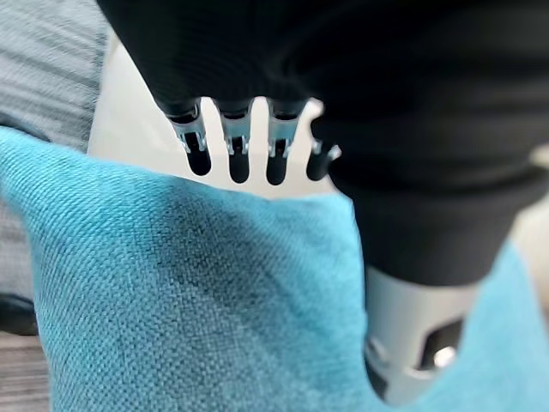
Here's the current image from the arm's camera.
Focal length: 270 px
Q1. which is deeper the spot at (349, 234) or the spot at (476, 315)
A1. The spot at (476, 315).

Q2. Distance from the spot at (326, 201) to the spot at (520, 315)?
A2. ~0.201 metres.

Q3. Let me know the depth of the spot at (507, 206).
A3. ~0.048 metres.

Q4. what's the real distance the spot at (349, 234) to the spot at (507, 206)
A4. ~0.122 metres.

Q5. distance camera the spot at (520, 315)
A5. ~0.226 metres.

